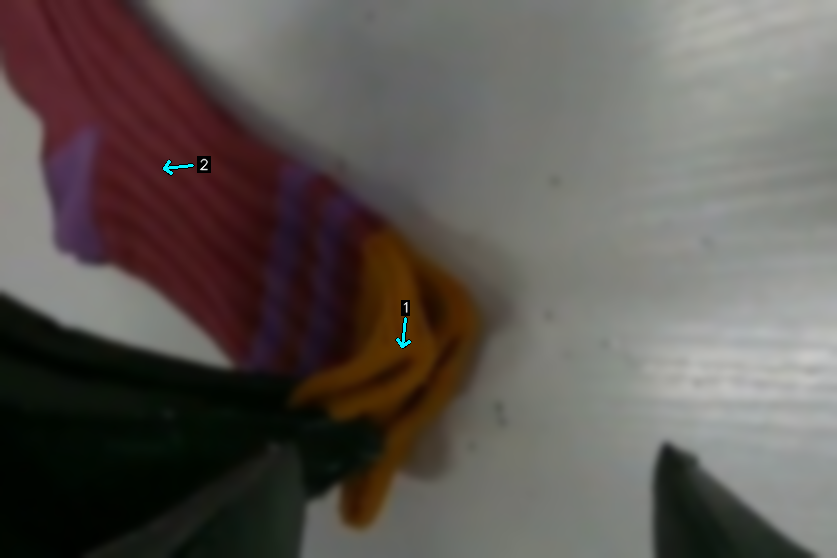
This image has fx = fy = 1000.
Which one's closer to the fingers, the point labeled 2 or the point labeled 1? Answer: point labeled 1
